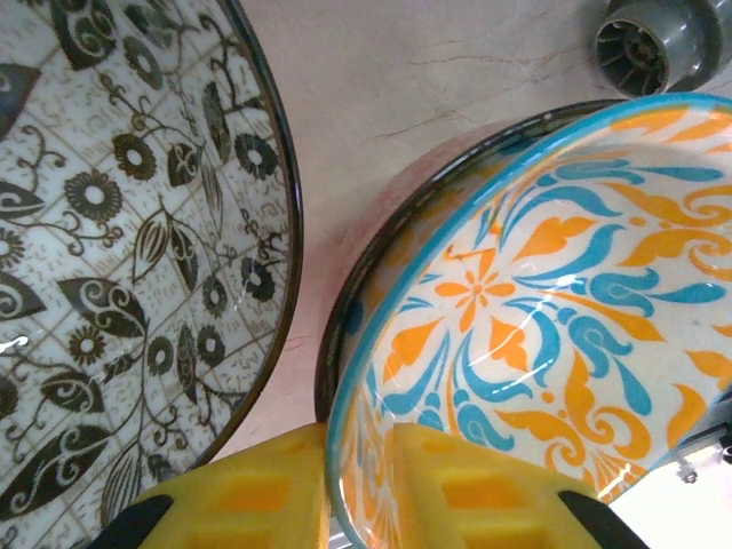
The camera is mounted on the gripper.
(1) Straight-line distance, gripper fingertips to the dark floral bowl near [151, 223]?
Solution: about 63 mm
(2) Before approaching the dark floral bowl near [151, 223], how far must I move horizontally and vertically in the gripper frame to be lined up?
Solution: left 43 mm, up 42 mm
